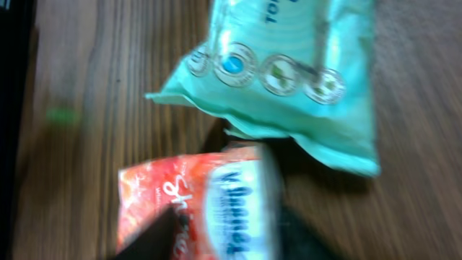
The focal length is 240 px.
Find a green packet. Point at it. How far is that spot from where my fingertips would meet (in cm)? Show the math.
Where the fingertips would meet: pixel (228, 215), depth ≈ 9.5 cm
Green packet: pixel (273, 76), depth ≈ 7.7 cm
Forward = object depth − fingertip depth = 7.7 − 9.5 = -1.8 cm
Right of the fingertips ≈ 1.5 cm
Down from the fingertips ≈ -5.2 cm
Straight-line distance = √(forward² + right² + down²) = √((-1.8)² + 1.5² + (-5.2)²) = 5.7 cm
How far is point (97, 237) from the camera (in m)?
0.14
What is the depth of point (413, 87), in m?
0.09
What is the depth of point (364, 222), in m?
0.09
